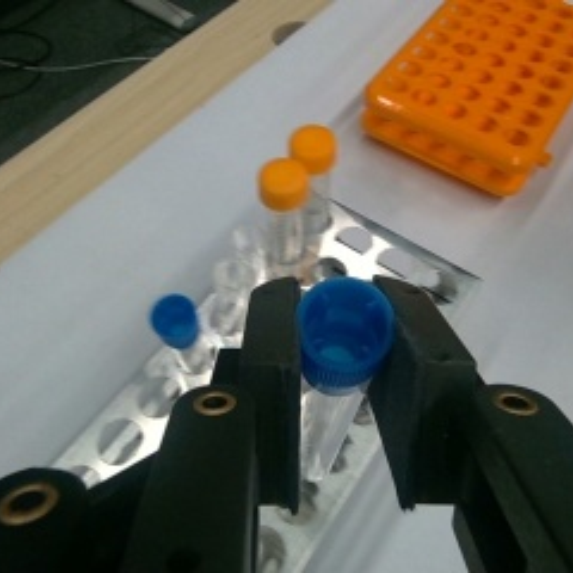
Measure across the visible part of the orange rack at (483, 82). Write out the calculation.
Actual size: about 12.2 cm
Edge pixels: (420, 29), (570, 104)
Apparent size = sqrt((570 - 420)^2 + (104 - 29)^2) = 168 px
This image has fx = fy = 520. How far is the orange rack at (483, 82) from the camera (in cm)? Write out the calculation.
Distance from the camera = focal length * actual size / apparent size = 520 * 12.2 / 168 = 37.8 cm
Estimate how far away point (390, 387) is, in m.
0.090
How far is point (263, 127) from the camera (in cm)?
40.6
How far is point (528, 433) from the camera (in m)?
0.065
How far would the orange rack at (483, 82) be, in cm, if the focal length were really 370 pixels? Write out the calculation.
Distance from the camera = focal length * actual size / apparent size = 370 * 12.2 / 168 = 26.9 cm
